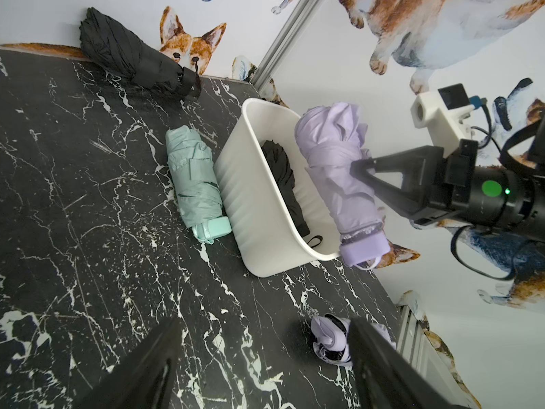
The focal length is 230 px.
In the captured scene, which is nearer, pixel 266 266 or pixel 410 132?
pixel 266 266

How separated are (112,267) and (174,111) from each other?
0.910 ft

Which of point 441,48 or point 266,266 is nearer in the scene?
point 266,266

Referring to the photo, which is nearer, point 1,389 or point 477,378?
point 1,389

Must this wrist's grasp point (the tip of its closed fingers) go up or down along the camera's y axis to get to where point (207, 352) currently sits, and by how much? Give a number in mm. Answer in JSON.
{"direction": "down", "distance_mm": 116}

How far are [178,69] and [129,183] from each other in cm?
21.7

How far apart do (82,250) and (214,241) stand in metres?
0.16

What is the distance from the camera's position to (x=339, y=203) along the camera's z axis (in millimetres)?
276

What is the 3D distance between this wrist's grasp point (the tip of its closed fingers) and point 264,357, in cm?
26.2

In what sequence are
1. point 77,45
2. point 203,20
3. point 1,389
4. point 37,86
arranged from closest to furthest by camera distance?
1. point 1,389
2. point 37,86
3. point 77,45
4. point 203,20

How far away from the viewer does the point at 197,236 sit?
31.7 cm

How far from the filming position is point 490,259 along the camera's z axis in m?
0.49

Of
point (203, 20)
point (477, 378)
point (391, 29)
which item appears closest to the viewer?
point (203, 20)

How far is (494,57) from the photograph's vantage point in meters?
0.41

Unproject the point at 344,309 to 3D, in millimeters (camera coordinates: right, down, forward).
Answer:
(140, 193, 457)

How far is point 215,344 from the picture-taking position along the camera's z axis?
283 millimetres

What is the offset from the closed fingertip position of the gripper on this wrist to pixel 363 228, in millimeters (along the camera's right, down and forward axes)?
(108, -23, 172)

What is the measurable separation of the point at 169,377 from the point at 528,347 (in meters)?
0.72

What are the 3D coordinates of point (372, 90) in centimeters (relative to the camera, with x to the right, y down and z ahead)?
(23.0, -24.9, 53.2)

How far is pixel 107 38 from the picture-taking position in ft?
1.01

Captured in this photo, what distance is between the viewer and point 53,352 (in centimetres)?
19.7

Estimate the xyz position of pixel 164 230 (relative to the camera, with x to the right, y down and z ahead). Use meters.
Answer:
(-0.147, 0.033, 0.305)

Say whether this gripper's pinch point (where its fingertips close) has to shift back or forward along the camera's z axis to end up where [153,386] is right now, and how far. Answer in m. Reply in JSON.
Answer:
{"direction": "back", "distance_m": 0.019}

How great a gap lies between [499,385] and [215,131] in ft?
2.69

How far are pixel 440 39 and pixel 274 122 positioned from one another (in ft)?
1.19

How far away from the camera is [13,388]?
0.578ft

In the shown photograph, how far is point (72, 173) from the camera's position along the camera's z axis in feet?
0.87
